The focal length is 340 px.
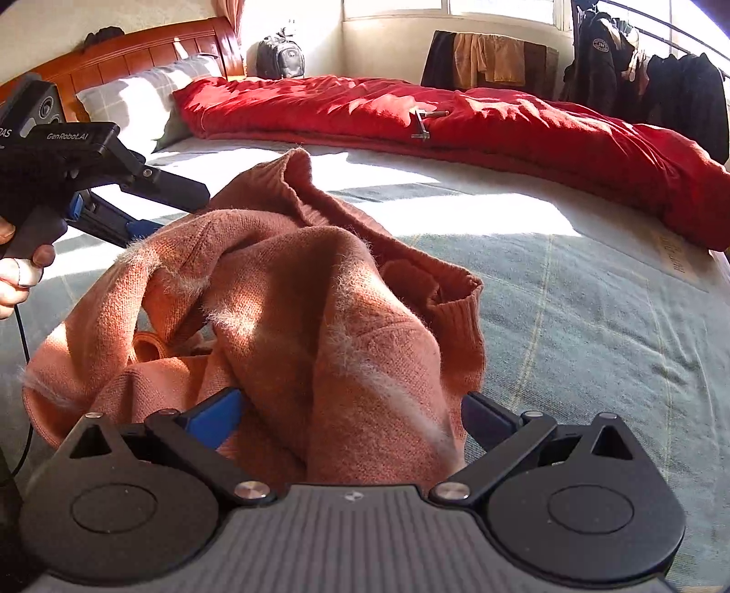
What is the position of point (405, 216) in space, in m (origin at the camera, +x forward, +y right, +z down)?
(0.441, 0.069, -0.130)

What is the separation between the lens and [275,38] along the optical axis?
1.471m

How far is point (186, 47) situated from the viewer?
3.462ft

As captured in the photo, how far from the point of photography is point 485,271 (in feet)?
1.112

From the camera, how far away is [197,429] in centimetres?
9.0

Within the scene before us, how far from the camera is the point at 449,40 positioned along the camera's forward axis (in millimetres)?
1263

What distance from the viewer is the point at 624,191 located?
1.546 ft

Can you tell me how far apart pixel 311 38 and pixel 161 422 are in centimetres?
258.6

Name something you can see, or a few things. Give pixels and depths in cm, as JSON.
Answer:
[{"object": "grey-green bedspread", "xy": [570, 328], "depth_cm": 27.5}]

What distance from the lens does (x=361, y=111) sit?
0.709m

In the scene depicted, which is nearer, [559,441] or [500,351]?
[559,441]

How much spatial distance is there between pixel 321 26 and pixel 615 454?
8.993 ft

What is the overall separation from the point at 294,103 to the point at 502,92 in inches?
22.81

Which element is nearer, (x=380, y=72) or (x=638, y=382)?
(x=638, y=382)

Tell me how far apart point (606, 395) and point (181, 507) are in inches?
11.59

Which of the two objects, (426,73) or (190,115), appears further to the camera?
(426,73)

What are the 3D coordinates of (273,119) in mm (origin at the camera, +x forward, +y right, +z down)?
(843, -231, -558)

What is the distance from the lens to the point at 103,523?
0.123 ft
